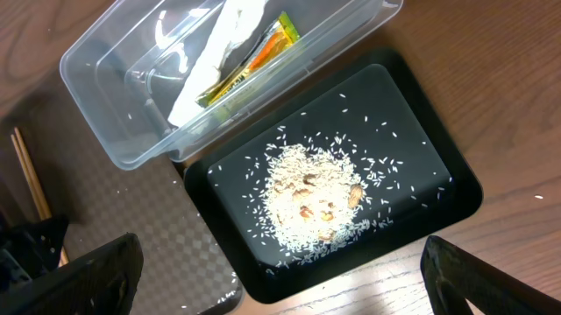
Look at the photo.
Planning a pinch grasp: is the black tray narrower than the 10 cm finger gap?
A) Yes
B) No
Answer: B) No
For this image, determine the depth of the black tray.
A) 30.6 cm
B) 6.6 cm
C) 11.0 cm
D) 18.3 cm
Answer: A) 30.6 cm
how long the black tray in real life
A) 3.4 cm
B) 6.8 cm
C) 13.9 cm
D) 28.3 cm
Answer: D) 28.3 cm
